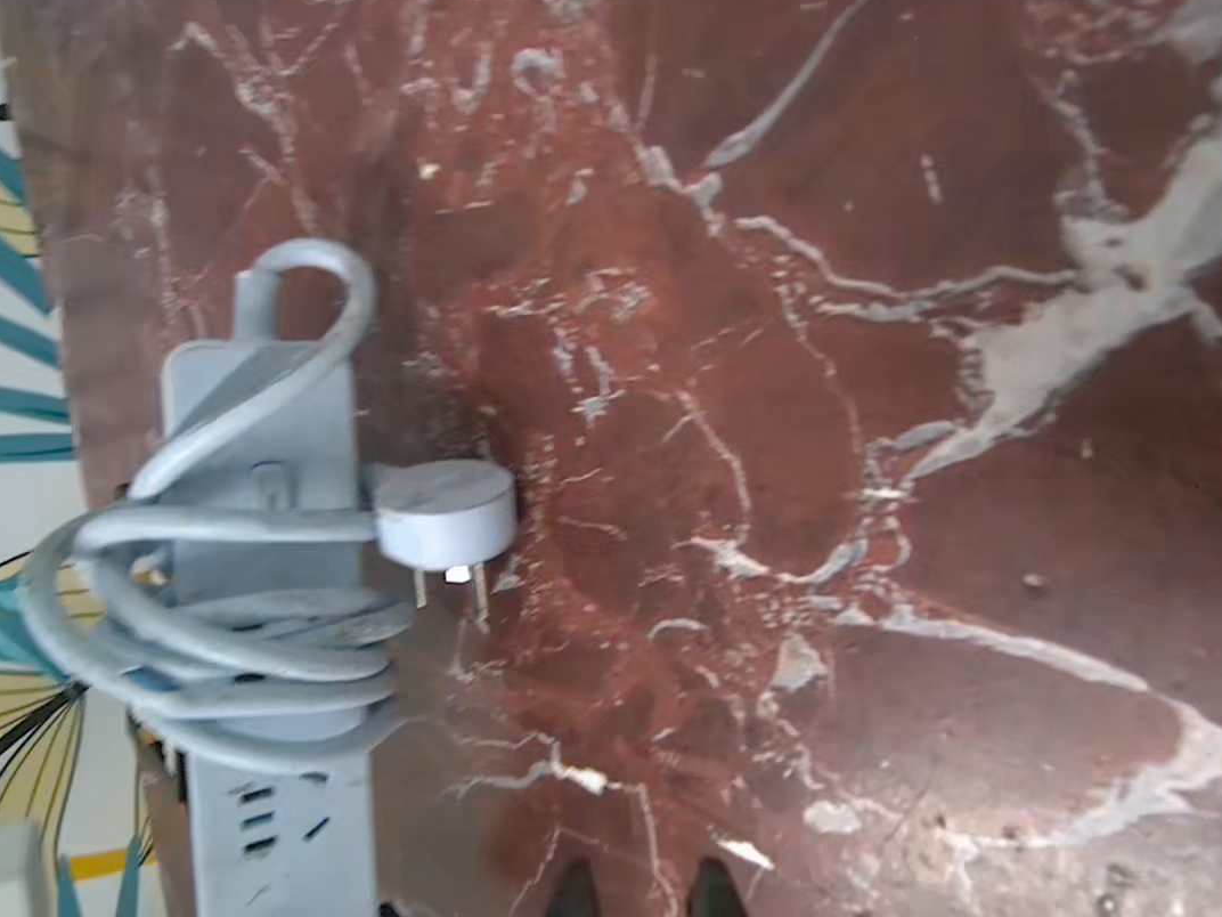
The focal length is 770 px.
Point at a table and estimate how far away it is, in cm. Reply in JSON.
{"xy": [1100, 496], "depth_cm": 12.5}
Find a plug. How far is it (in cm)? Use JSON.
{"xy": [447, 513], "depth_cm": 19.5}
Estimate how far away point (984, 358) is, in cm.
13.3
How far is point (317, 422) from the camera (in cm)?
19.7
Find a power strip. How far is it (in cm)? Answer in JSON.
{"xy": [282, 842], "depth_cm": 20.2}
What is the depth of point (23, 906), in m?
0.174
